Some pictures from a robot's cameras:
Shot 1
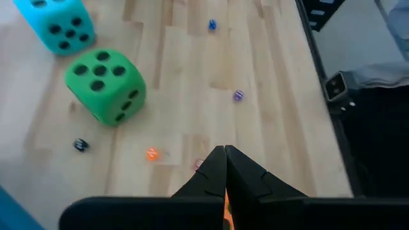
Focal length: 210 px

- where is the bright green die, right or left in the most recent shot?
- Left
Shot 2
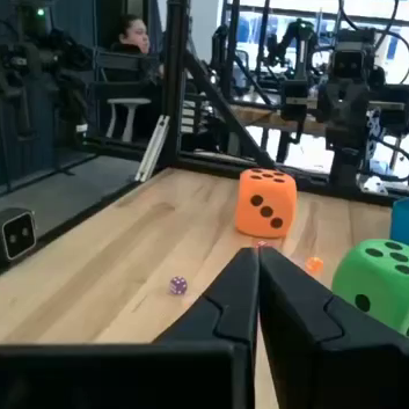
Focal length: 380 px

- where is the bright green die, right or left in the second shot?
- Right
